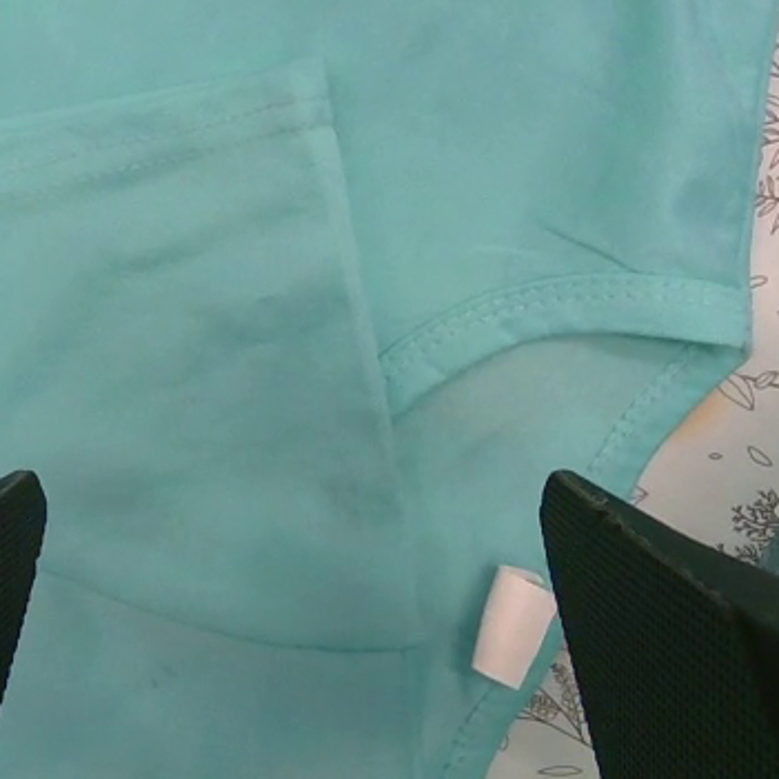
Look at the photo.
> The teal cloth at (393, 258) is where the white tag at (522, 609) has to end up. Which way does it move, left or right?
left
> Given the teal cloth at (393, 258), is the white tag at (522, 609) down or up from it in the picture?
down
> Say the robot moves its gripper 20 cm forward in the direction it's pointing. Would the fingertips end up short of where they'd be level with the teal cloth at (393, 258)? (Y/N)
N
